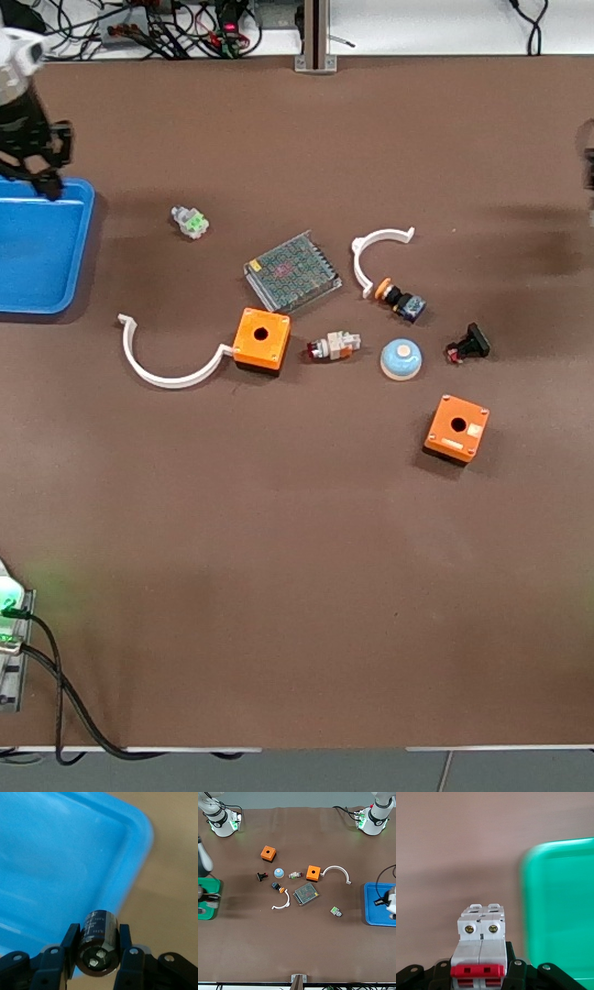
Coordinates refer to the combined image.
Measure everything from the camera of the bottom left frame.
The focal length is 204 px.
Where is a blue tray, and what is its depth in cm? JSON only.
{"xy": [21, 859], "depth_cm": 27.9}
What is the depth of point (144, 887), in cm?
29.1
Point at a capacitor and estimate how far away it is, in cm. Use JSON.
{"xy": [97, 943], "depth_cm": 13.0}
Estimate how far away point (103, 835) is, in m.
0.269
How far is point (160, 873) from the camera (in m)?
0.285
